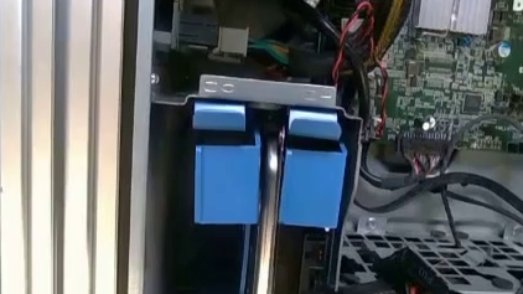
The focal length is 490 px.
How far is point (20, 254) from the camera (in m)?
0.313
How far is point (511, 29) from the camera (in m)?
0.306
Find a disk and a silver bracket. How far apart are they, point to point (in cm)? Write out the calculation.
Disk: at (314, 185), depth ≈ 16.5 cm
Silver bracket: at (264, 88), depth ≈ 15.6 cm
Offset in the image plane ≈ 3.5 cm
Depth offset = 16.5 - 15.6 = 0.9 cm
Distance = √(offset in the image plane² + depth offset²) = √(3.5² + 0.9²) = 3.6 cm
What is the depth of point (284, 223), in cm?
16.8
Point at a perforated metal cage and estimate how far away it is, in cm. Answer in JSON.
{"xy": [456, 264], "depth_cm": 28.0}
